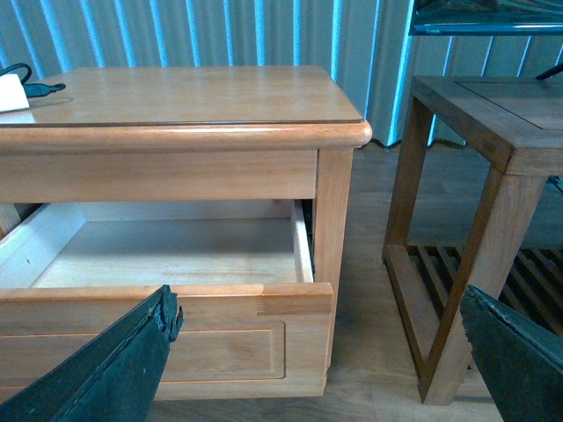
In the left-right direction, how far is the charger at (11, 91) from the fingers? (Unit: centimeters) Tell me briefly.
Estimate: 30.2 cm to the left.
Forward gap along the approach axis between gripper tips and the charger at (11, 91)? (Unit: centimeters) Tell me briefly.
31.6 cm along the approach axis.
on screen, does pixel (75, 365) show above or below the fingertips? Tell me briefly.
In the photo, pixel (75, 365) is below the fingertips.
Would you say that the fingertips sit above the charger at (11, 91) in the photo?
No.
